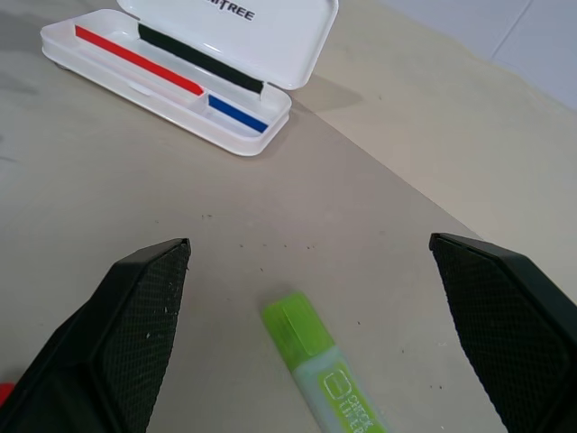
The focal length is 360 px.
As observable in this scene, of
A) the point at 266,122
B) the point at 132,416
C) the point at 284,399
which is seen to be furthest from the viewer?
the point at 266,122

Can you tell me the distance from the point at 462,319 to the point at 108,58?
0.999ft

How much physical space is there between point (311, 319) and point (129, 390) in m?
0.139

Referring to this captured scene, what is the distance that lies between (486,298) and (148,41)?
1.089ft

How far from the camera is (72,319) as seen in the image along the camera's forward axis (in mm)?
61

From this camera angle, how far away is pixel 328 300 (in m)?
0.205

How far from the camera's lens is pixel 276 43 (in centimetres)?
28.9

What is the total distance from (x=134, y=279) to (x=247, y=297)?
0.426 feet

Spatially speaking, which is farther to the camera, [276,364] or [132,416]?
[276,364]

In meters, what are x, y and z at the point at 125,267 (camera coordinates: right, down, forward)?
(-0.032, 0.011, 0.073)

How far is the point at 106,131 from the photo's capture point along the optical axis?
0.778ft

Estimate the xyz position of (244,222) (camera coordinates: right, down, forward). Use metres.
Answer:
(-0.025, 0.004, 0.225)

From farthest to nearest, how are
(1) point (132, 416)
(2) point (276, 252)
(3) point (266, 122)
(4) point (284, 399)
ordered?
1. (3) point (266, 122)
2. (2) point (276, 252)
3. (4) point (284, 399)
4. (1) point (132, 416)

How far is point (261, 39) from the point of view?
0.954 ft

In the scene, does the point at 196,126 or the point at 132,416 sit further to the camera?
the point at 196,126

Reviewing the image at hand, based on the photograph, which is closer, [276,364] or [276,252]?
[276,364]

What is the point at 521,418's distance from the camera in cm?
6.5

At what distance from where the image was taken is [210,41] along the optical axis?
30.0 centimetres

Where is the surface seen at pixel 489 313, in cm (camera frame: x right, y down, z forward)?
(4.3, 2.1, 7.4)

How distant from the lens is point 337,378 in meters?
0.177

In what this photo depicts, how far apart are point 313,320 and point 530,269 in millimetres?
136

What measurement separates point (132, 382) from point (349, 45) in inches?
17.13

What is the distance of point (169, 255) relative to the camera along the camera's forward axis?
86 millimetres
